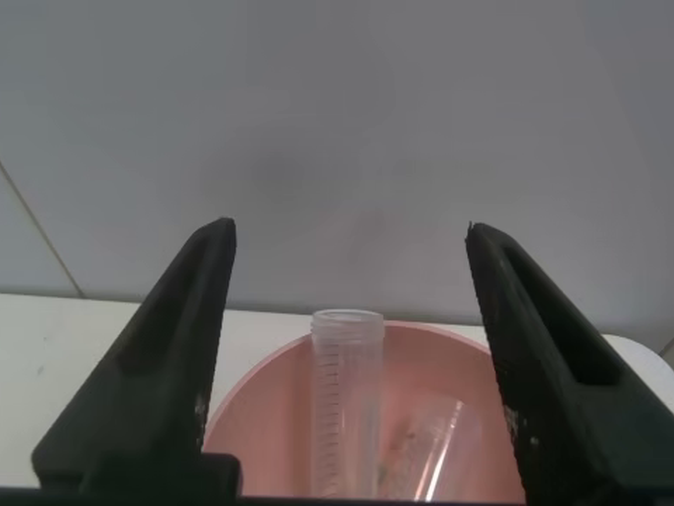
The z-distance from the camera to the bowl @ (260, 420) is 194 mm.
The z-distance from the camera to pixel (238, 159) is 224 mm.
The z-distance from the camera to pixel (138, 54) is 189 mm.
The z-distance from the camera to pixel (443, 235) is 251 mm.
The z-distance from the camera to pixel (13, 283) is 311 mm.
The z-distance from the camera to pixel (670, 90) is 188 mm.
